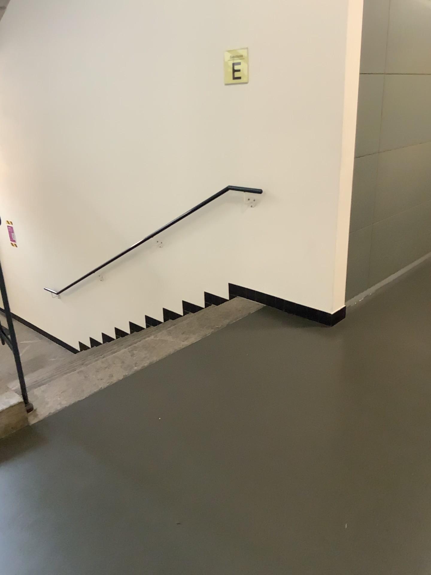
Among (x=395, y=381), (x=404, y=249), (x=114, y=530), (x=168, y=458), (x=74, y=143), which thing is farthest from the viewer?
(x=74, y=143)

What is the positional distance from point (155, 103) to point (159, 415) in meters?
2.63

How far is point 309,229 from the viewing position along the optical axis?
127 inches

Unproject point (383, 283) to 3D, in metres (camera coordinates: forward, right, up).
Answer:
(3.92, 1.39, -0.01)

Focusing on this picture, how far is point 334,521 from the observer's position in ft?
5.81

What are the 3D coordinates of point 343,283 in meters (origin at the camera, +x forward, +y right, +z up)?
(3.30, 0.89, -0.01)

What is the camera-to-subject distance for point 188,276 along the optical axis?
14.0 ft

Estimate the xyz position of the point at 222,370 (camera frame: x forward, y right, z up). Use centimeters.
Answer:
(279, 5, -52)

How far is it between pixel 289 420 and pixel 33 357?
1510 millimetres

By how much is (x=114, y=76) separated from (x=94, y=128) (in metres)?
0.58

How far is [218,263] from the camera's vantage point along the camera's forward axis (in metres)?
3.95

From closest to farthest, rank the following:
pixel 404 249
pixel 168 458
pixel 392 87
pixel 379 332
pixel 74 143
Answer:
pixel 168 458
pixel 379 332
pixel 392 87
pixel 404 249
pixel 74 143

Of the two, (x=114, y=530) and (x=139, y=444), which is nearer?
(x=114, y=530)

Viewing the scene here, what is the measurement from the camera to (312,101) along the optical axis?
2928 mm

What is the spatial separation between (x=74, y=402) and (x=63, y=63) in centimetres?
355

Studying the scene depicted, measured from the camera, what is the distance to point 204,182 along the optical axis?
3805 millimetres

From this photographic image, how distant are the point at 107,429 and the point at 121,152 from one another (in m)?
2.86

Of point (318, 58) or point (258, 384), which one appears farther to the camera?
point (318, 58)

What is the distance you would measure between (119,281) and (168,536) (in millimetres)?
3448

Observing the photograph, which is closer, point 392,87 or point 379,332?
point 379,332

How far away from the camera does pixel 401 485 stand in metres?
1.92

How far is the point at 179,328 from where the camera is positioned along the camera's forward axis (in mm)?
3396

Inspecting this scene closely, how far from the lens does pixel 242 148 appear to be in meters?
3.42
